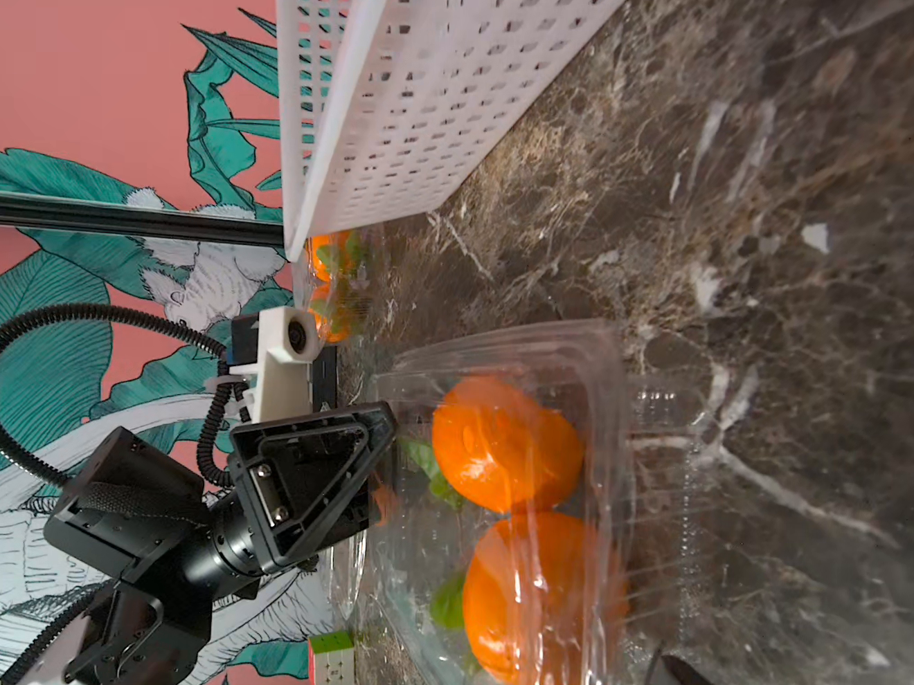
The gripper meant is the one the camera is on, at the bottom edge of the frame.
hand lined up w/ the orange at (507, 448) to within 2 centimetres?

Nope

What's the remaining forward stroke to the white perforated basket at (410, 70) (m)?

0.132 metres

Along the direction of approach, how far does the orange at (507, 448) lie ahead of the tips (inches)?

3.9 inches

